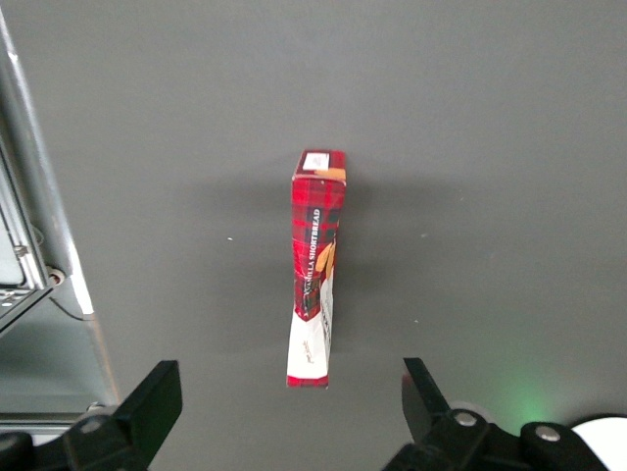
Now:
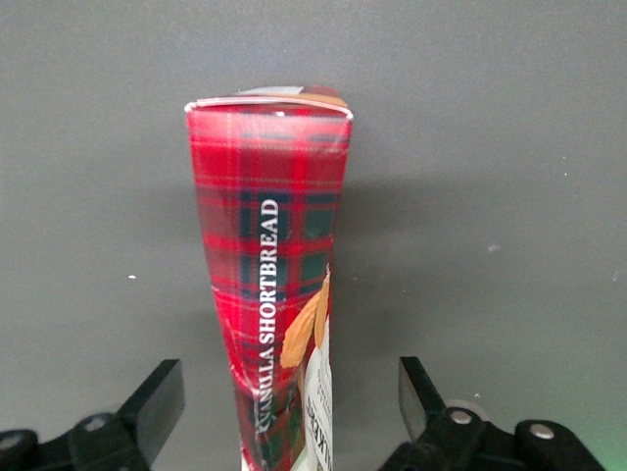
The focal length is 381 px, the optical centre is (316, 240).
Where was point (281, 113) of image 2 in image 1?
[323, 181]
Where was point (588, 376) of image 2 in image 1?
[479, 313]
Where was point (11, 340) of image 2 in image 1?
[160, 269]
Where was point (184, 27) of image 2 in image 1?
[273, 119]
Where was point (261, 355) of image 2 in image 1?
[309, 263]
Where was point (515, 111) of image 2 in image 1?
[434, 166]
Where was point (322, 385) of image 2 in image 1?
[328, 296]
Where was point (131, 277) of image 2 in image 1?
[229, 239]
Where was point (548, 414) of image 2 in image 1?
[457, 335]
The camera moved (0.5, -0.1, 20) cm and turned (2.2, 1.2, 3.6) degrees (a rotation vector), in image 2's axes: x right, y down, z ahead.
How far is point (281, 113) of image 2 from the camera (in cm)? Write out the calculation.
In image 1: (323, 181)
Lens distortion: small
Corrected for the turn = (323, 181) rotated by (-2.2, -1.2, -3.6) degrees = (312, 196)
Disparity in y = 196 - 113 = 83 px
Pixels from centre = 196 - 240 = -44 px
Depth = (focal length * move down - pixels from centre * move ahead) / disparity = (381 * (-0.1) - (-44) * 20) / 83 = (-38.1 - (-880)) / 83 = 841.9 / 83 = 10.1 cm
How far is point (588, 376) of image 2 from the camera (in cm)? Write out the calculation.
In image 1: (479, 313)
Lens distortion: small
Corrected for the turn = (479, 313) rotated by (-2.2, -1.2, -3.6) degrees = (476, 317)
Disparity in x = 476 - 588 = -112 px
Pixels from centre = 476 - 316 = 160 px
Depth = (focal length * move right - pixels from centre * move ahead) / disparity = (381 * 0.5 - 160 * 20) / (-112) = (190.5 - 3200) / (-112) = -3009.5 / (-112) = 26.9 cm
